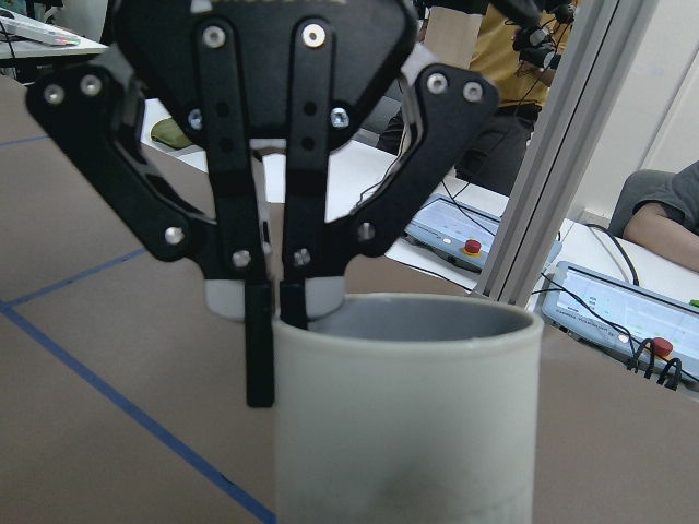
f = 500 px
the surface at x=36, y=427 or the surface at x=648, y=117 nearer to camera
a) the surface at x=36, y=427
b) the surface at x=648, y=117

a)

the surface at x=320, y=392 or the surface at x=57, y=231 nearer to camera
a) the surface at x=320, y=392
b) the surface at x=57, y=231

a)

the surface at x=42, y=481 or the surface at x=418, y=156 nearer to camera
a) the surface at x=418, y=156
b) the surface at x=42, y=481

a)

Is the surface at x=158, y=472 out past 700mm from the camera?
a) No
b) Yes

a)

